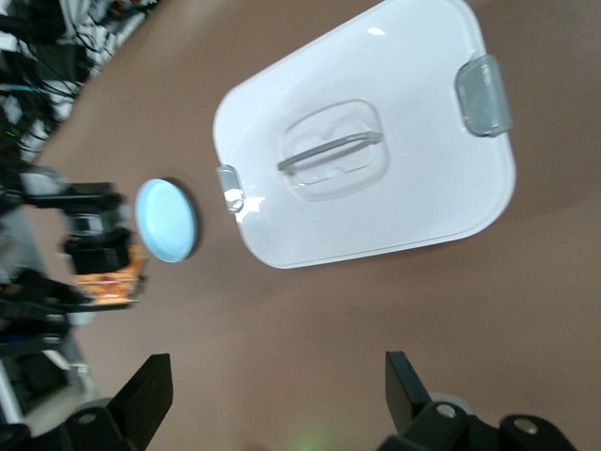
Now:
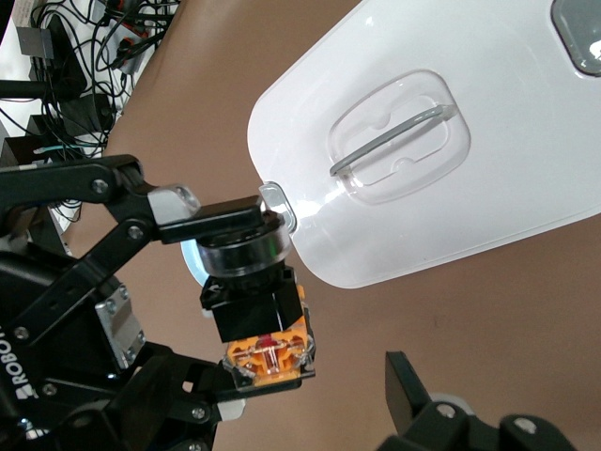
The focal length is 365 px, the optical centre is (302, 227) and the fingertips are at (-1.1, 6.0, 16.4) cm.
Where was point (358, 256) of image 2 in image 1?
[289, 241]
